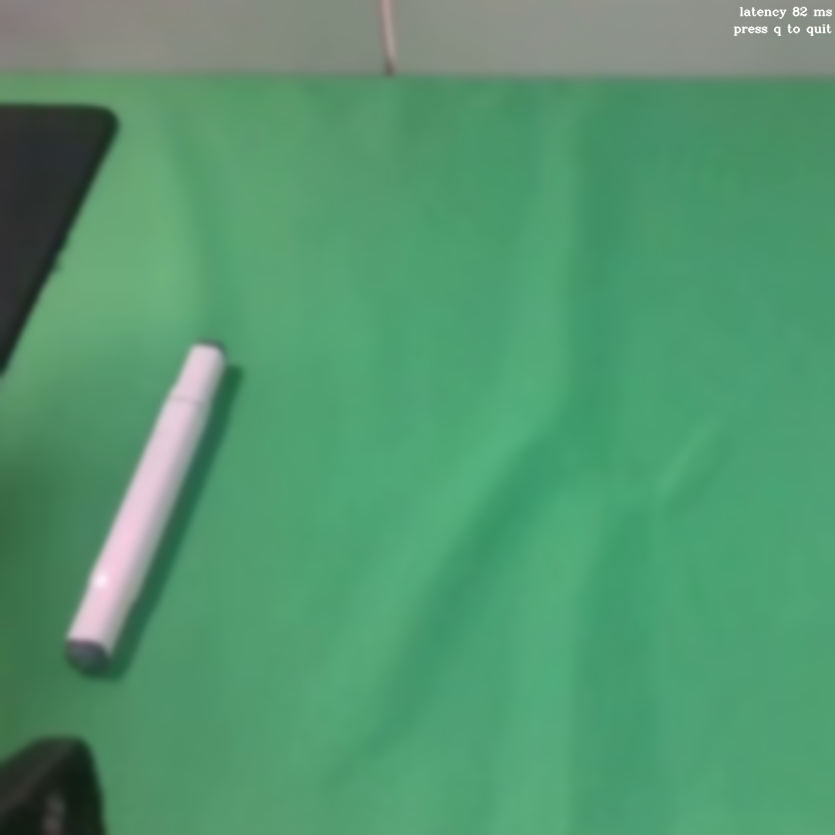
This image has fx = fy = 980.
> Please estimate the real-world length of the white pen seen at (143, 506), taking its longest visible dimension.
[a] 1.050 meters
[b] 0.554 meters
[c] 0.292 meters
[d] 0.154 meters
d
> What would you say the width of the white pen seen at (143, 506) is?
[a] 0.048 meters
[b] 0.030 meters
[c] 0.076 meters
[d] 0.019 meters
d
